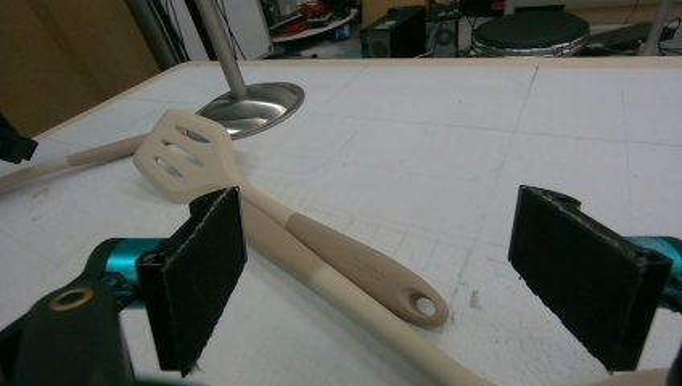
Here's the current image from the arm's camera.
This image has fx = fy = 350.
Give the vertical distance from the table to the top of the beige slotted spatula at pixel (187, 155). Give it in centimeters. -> 4.6 cm.
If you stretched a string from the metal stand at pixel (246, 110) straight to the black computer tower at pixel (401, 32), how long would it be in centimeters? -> 144.7 cm.
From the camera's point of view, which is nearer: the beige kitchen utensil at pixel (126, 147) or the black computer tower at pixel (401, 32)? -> The beige kitchen utensil.
